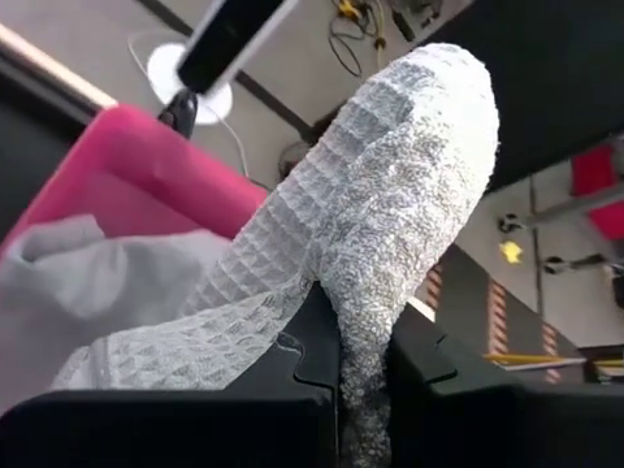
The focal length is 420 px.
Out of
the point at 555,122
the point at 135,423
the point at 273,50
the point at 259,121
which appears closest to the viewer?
the point at 135,423

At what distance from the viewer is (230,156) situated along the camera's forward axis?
143.4 cm

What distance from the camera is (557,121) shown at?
122.2 cm

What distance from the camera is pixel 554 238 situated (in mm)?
2970

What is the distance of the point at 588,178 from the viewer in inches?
95.88

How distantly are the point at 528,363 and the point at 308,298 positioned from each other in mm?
794

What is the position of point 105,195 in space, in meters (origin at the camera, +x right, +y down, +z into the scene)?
(-0.133, -0.025, 0.274)

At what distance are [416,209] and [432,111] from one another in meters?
0.023

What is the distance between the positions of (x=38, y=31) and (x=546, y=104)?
1.426 meters

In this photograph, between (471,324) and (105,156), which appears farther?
(471,324)

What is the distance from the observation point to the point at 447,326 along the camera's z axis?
74.61 inches

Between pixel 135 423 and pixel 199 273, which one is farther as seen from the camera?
pixel 199 273

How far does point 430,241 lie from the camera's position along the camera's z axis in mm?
87

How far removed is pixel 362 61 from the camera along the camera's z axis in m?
2.177

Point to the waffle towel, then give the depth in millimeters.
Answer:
(358, 278), 81 millimeters

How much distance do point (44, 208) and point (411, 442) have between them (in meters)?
0.196

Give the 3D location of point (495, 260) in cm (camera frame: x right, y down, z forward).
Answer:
(103.3, 14.9, 236.4)

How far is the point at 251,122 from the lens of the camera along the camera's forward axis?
1.548m
